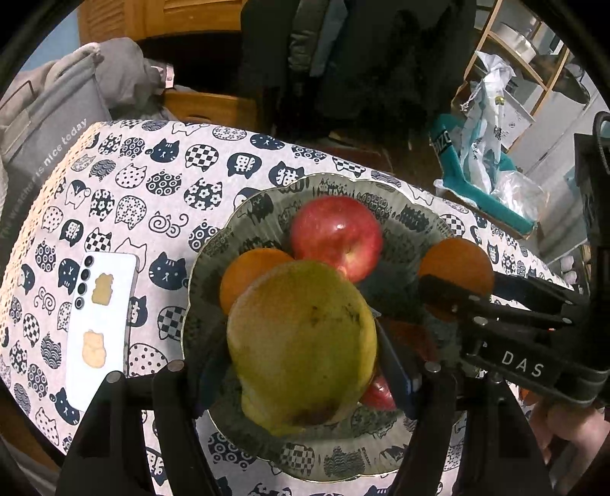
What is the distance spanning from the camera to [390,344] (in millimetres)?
84

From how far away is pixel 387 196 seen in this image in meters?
0.246

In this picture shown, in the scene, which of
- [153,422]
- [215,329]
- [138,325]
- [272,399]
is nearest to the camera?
[272,399]

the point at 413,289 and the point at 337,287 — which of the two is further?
the point at 413,289

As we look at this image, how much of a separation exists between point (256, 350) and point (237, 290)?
73 mm

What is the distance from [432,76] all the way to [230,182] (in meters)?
0.466

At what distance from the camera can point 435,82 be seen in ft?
1.073

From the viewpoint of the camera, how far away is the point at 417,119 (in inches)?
16.79

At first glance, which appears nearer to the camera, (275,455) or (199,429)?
(275,455)

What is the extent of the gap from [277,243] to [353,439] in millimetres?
194

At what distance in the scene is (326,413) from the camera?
7.2 centimetres

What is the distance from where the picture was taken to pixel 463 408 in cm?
5.5

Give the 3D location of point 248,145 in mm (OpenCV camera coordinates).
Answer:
(-62, -126, 236)

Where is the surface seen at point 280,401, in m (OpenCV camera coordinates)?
(-0.008, 0.051, 0.071)

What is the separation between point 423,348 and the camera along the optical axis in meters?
0.138

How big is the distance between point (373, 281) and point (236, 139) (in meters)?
0.214

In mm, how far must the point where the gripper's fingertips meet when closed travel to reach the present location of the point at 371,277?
112

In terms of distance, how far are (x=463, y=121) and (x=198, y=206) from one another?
62.9cm

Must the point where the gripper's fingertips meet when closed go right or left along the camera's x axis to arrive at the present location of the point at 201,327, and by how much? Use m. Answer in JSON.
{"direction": "left", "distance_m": 0.069}

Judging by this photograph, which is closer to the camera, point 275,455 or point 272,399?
point 272,399

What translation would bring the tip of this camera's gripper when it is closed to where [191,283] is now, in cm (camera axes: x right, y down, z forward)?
(-7.5, -1.7, 1.5)

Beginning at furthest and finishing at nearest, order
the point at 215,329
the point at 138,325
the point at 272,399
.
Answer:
1. the point at 138,325
2. the point at 215,329
3. the point at 272,399

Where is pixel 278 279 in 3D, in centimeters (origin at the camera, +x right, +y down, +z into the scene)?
(-1.0, 0.9, 9.1)

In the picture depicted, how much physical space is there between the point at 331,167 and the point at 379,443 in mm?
285

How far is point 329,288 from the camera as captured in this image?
87mm

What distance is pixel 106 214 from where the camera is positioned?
0.608ft

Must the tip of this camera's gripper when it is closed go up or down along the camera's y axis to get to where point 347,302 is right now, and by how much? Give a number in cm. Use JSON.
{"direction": "up", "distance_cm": 1.8}
